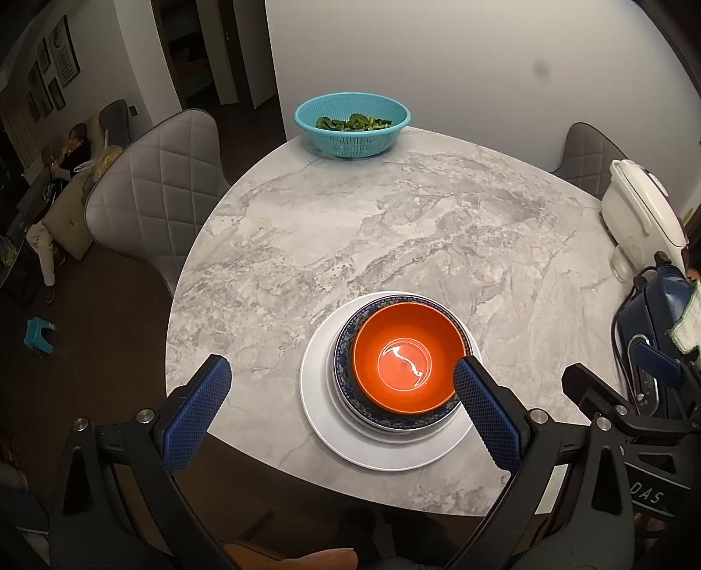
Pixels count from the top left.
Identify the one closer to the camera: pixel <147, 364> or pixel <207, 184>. pixel <207, 184>
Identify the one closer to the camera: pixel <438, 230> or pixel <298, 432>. pixel <298, 432>
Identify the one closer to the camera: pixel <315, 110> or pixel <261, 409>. pixel <261, 409>
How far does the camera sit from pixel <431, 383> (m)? 0.257 metres
